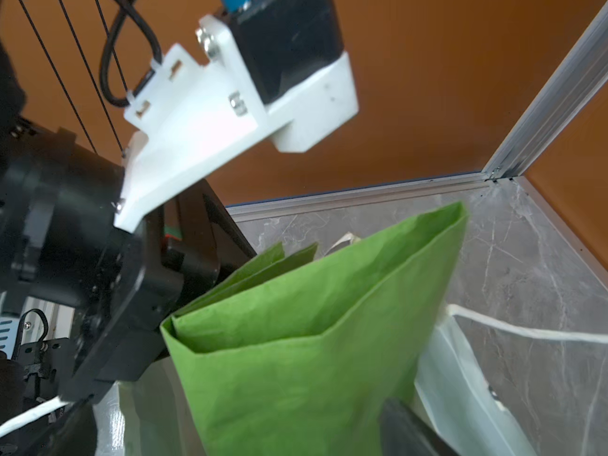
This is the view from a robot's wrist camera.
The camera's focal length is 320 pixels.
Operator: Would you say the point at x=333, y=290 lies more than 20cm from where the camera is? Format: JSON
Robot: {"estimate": false}
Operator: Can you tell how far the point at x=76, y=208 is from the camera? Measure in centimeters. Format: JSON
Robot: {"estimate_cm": 9.0}
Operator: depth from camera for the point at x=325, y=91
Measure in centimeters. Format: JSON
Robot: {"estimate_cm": 10.6}
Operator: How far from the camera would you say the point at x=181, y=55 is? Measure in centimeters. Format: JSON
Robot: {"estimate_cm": 9.4}
